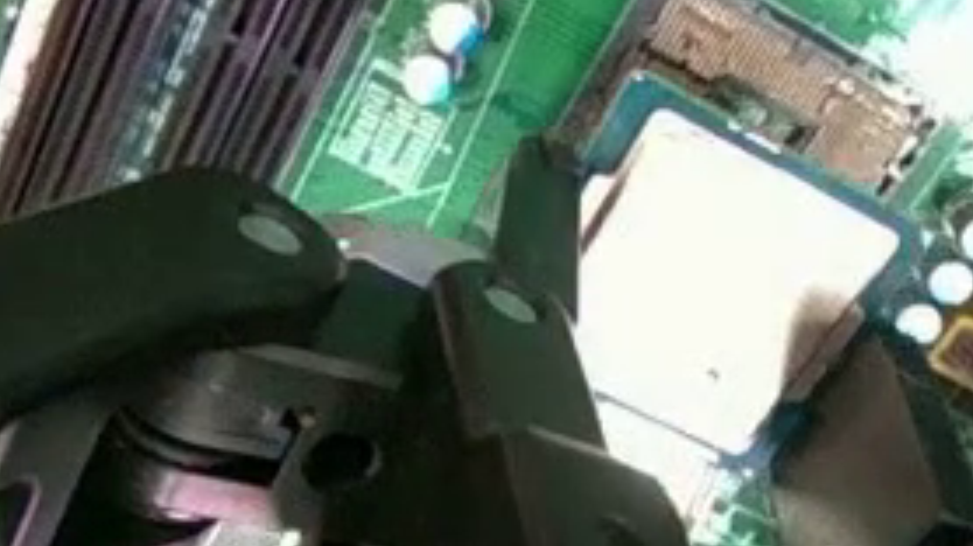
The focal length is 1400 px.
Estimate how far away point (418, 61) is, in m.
0.171
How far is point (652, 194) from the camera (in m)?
0.146
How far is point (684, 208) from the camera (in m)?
0.147
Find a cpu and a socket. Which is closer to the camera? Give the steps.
Cpu: pixel (708, 288), depth: about 15.1 cm
Socket: pixel (768, 78), depth: about 17.6 cm
Depths: 15.1 < 17.6
Closer to the camera: cpu
